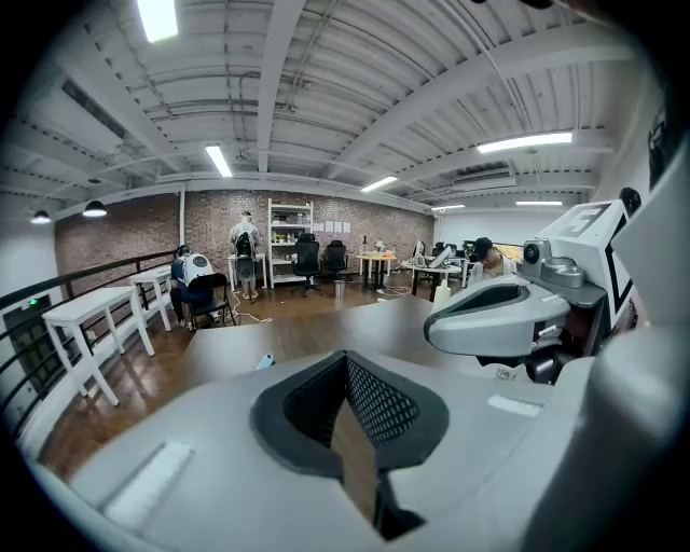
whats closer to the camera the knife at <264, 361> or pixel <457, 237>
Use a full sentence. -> Comparing how far the knife at <264, 361> and pixel <457, 237> are from the camera, the nearer is the knife at <264, 361>.
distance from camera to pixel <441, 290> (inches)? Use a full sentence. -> Measured from the camera, pixel <441, 290> is 23.7 inches away.
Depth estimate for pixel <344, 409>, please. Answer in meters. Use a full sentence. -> Relative to the camera, pixel <344, 409> sits at a depth of 0.313 meters.
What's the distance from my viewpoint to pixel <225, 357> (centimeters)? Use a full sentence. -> The distance from the camera to pixel <225, 357> is 42.7 centimeters.
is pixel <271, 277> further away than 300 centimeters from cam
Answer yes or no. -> yes
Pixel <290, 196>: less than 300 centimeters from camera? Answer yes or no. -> no
